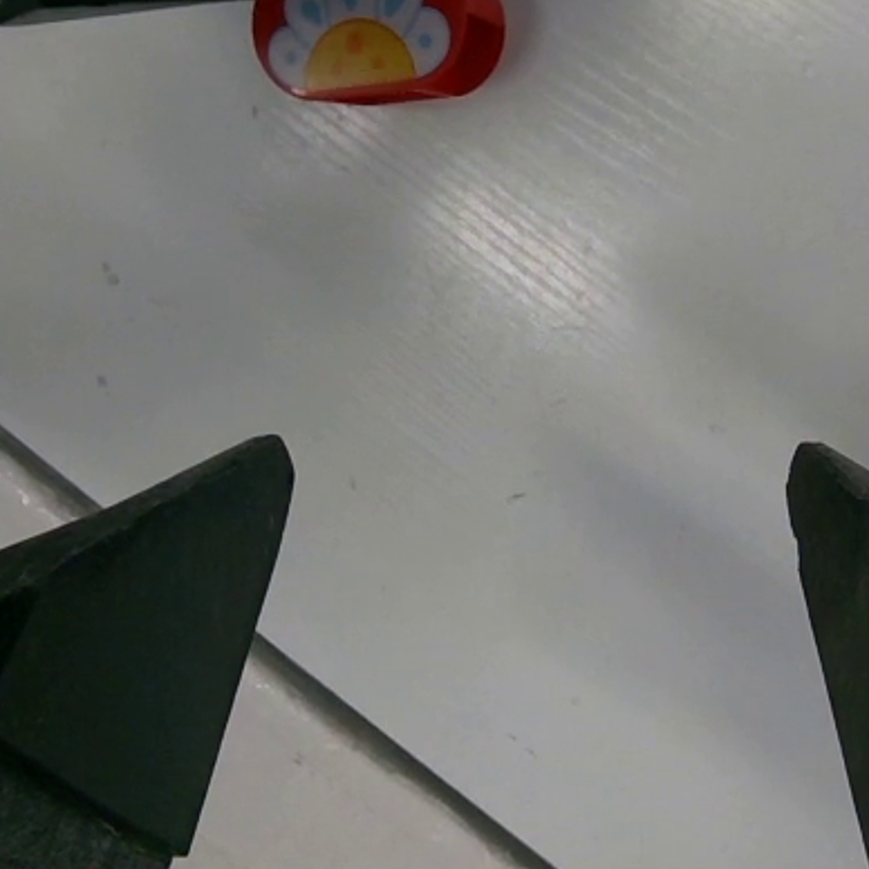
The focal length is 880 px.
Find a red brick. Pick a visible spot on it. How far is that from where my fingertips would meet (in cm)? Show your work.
Where the fingertips would meet: at (534, 461), depth ≈ 14.9 cm
Red brick: at (375, 25), depth ≈ 22.8 cm
Forward = object depth - fingertip depth = 22.8 - 14.9 = 7.9 cm
Right of the fingertips ≈ -4.4 cm
Down from the fingertips ≈ -10.3 cm
Distance = √(forward² + right² + down²) = √(7.9² + (-4.4)² + (-10.3)²) = 13.7 cm
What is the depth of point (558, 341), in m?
0.269
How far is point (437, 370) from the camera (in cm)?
28.2
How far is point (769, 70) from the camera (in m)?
0.237
